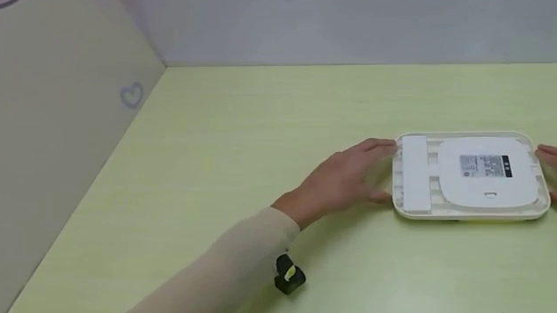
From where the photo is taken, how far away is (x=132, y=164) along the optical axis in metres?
0.698

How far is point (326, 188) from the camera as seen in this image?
0.484 m

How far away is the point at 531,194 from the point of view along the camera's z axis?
0.476 metres

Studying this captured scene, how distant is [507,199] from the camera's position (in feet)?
1.575

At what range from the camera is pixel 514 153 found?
0.520 metres

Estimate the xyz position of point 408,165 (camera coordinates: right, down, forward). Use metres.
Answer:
(0.172, 0.016, 0.548)

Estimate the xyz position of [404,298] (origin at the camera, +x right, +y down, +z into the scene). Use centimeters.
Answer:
(13.6, 17.3, 45.6)

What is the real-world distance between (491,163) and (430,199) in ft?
0.336

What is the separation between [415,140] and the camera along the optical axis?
57.5 centimetres

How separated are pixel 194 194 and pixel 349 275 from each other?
27.5 cm

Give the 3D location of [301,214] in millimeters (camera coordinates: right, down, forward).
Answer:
(25, 68, 467)

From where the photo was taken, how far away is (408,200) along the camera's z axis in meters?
0.518

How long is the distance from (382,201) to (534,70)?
36.3 cm

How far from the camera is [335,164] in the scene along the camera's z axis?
523 millimetres

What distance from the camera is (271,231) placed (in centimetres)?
45.0
